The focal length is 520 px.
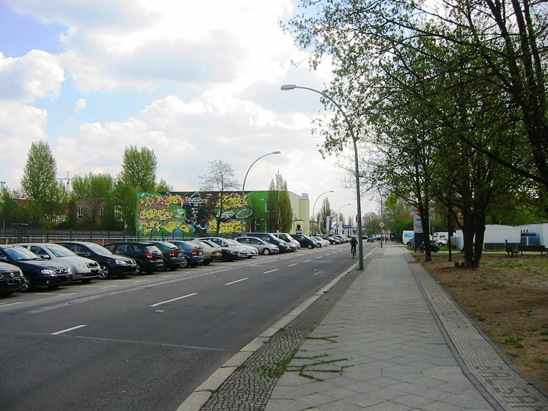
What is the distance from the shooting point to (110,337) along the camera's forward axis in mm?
8836

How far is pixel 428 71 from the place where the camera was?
1188cm

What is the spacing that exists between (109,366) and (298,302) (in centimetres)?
758

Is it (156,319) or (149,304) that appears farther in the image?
(149,304)

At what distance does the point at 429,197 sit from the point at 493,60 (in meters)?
14.5

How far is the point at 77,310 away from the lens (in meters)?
11.8

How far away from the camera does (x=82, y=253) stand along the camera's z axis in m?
21.3

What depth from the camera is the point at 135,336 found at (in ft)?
29.4

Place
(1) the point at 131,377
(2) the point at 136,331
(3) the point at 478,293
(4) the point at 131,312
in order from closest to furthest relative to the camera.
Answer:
1. (1) the point at 131,377
2. (2) the point at 136,331
3. (4) the point at 131,312
4. (3) the point at 478,293

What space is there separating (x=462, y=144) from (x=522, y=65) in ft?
7.04

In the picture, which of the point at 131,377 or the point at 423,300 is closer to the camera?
the point at 131,377

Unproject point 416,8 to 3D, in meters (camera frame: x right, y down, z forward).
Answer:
(3.12, -4.33, 11.49)

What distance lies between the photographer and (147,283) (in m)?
18.9

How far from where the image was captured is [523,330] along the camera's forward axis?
29.5ft

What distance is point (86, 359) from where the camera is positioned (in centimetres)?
729

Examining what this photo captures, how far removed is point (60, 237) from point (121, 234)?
9080 millimetres

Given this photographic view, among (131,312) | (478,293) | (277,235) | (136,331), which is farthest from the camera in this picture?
(277,235)

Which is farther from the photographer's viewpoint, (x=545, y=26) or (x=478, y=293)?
(x=478, y=293)

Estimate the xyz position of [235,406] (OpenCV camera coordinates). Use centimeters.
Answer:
(-38, 200, 521)

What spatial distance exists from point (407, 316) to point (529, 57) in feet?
19.2

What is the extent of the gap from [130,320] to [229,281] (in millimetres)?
9268

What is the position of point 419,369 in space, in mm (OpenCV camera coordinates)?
(1794, 2031, 6480)

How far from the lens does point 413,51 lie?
1166cm
